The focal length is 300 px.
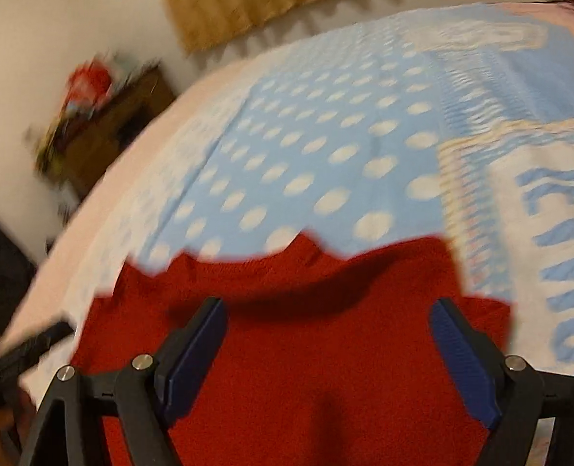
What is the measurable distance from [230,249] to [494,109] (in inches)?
12.70

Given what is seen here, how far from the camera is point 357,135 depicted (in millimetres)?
327

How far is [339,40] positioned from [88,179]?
1.61 metres

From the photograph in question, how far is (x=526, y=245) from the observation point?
0.511 ft

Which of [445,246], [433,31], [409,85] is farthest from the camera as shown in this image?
[433,31]

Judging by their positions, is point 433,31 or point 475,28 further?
point 433,31

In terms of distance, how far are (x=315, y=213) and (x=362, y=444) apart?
0.20 metres

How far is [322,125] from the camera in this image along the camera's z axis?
14.91 inches

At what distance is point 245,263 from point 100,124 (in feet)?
6.36

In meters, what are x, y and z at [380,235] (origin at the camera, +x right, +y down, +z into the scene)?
(0.071, 0.002, 0.218)

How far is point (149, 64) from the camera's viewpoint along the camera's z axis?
195.4 cm

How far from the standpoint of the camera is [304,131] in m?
0.39

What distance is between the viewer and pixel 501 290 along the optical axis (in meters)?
0.15

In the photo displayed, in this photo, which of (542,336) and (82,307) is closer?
(542,336)

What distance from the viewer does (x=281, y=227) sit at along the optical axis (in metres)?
0.28

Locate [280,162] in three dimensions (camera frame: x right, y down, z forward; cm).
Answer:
(-0.8, -8.6, 36.2)

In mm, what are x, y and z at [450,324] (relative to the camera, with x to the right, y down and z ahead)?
(55, 32, 87)

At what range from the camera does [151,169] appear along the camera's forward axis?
0.60 meters

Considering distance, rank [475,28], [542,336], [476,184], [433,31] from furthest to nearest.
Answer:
[433,31], [475,28], [476,184], [542,336]

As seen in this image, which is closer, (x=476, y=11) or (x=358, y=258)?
(x=358, y=258)

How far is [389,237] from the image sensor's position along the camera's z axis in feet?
0.70

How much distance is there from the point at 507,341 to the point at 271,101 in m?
0.54

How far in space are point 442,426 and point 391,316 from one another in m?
0.07
